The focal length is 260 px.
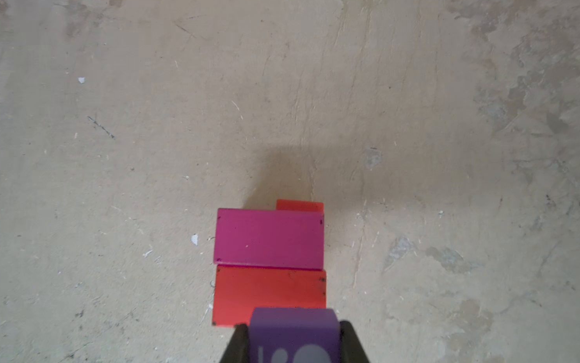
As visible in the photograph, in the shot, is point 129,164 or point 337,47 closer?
point 129,164

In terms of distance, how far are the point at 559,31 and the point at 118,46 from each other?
0.389 metres

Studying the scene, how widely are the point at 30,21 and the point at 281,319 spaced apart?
13.09 inches

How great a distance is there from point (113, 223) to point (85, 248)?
0.026m

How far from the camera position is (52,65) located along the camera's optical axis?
0.231 m

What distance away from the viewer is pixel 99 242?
20.1 centimetres

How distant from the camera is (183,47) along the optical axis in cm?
23.4

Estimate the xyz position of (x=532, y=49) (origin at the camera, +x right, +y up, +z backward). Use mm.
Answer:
(211, 107, -234)

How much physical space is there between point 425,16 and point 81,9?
0.310 meters

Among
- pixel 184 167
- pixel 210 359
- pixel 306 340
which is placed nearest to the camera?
pixel 306 340

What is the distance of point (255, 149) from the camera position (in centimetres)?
21.6

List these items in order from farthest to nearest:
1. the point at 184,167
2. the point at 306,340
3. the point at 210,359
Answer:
the point at 184,167 → the point at 210,359 → the point at 306,340

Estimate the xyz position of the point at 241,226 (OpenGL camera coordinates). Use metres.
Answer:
(-0.027, -0.023, -0.144)

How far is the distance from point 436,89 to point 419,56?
0.031 meters

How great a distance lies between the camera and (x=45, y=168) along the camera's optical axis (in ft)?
0.698

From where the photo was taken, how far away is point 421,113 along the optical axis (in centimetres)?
22.2

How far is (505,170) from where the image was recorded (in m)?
0.213

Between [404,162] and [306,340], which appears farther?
[404,162]

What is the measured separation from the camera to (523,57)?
0.232 meters

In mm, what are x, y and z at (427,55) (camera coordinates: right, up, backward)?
(119, 102, -233)

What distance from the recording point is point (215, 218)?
0.205 metres

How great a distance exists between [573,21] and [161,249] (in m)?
0.396

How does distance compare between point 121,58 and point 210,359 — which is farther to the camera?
point 121,58
